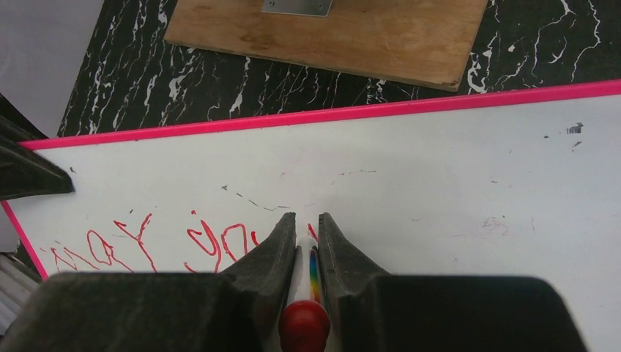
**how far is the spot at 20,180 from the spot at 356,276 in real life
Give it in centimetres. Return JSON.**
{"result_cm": 24.7}

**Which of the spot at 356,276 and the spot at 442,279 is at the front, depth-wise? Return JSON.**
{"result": "spot at 442,279"}

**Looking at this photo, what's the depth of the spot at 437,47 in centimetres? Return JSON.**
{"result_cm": 33.1}

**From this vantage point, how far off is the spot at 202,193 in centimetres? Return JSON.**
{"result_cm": 19.8}

